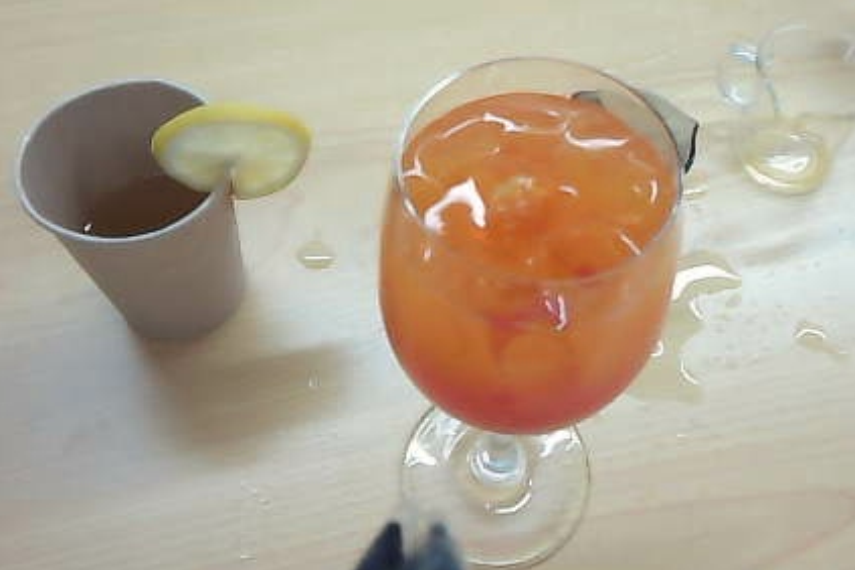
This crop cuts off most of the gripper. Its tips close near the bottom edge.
fingertip-to-cup seen at [166, 263] distance: 10.3 inches
fingertip-to-lemon slice lateral offset: left: 3.1 inches
forward gap from the fingertips along the gripper's pointing direction to the lemon slice: 9.0 inches
